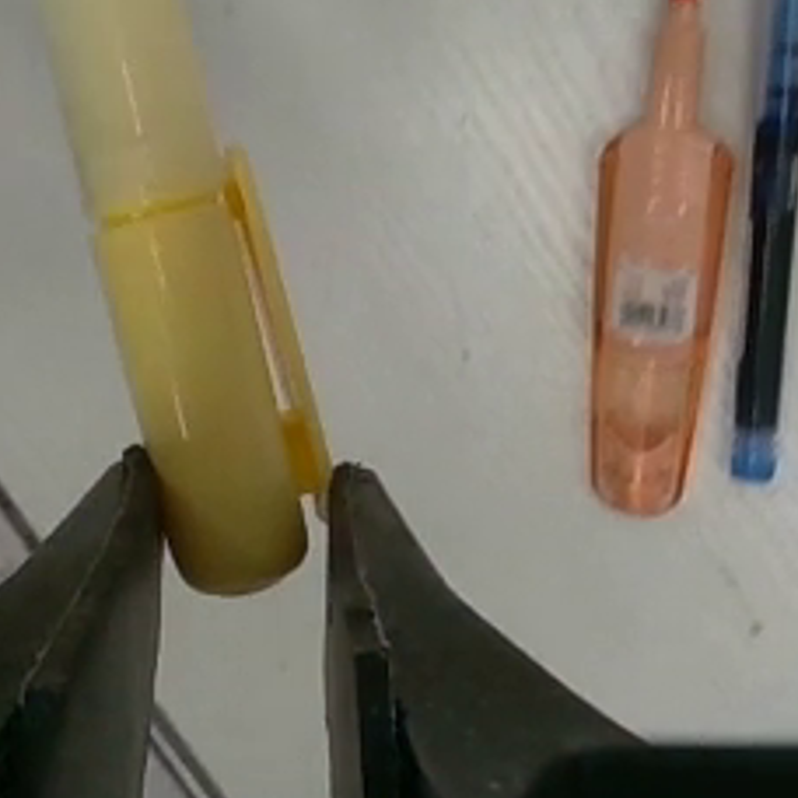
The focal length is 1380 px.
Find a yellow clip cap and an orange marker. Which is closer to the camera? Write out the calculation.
Yellow clip cap: at (190, 281), depth: about 13.2 cm
Orange marker: at (666, 176), depth: about 27.8 cm
Compare the depths: 13.2 < 27.8
Closer to the camera: yellow clip cap
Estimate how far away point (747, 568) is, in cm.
30.9
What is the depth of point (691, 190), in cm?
27.7
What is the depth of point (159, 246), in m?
0.132
